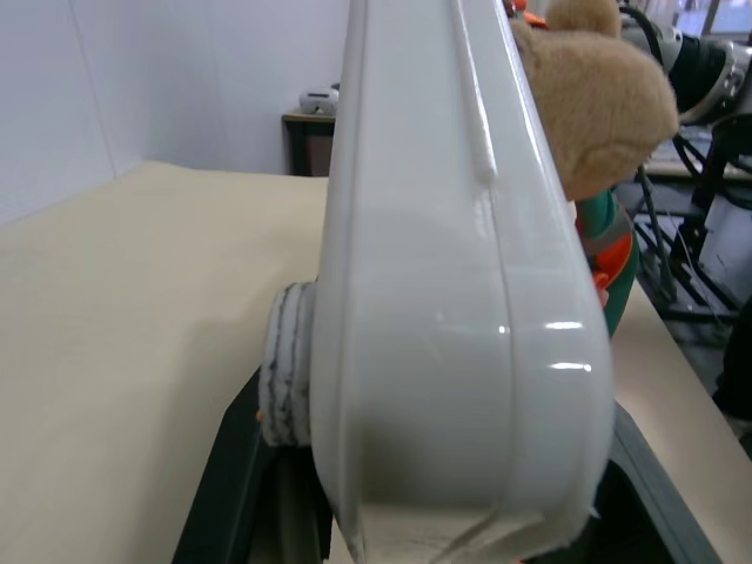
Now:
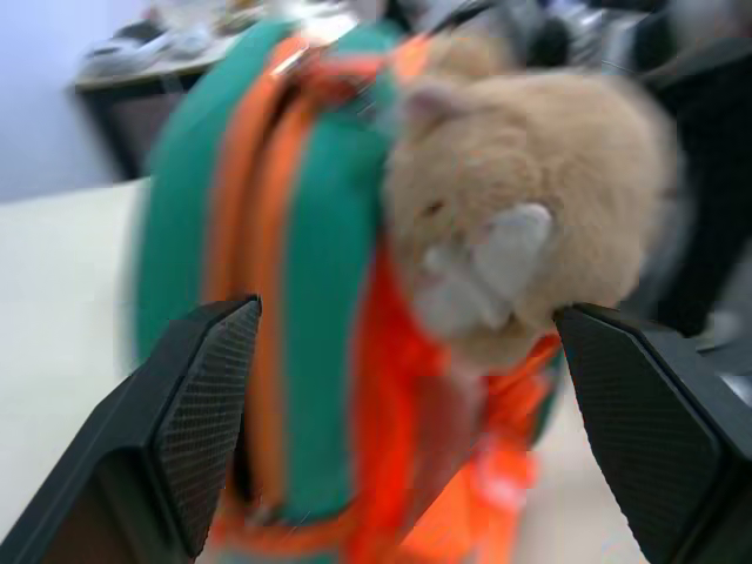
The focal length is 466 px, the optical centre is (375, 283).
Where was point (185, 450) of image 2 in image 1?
on the gripper
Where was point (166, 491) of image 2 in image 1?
on the gripper
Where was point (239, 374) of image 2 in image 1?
on the gripper
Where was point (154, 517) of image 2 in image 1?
on the gripper
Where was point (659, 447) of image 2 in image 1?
on the gripper
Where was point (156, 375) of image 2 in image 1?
on the gripper
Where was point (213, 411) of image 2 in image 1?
on the gripper
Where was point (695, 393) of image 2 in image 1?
on the gripper
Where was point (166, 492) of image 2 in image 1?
on the gripper
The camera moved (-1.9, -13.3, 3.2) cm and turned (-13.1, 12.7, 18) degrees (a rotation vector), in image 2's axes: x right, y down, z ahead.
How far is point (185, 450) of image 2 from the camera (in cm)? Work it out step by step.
In image 1: it moves with the camera, so can't triangulate
Depth ≈ 6.4 cm
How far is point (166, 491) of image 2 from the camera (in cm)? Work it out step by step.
In image 1: it moves with the camera, so can't triangulate
Depth ≈ 6.0 cm
